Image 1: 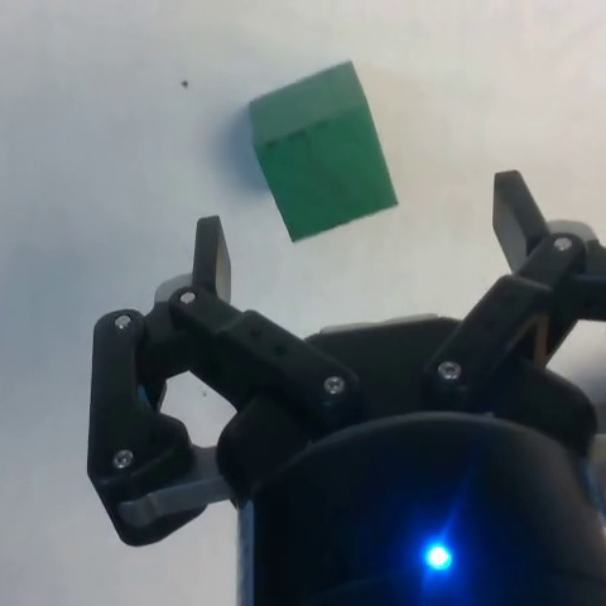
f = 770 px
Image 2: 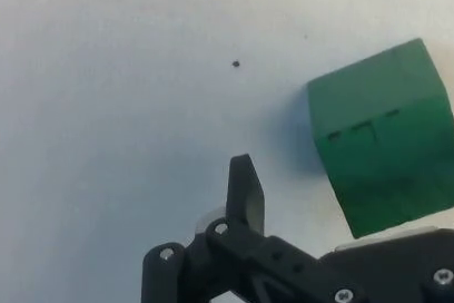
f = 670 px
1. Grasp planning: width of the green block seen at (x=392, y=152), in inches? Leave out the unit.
1.8
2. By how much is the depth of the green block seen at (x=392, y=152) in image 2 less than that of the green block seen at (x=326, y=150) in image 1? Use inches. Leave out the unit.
2.7
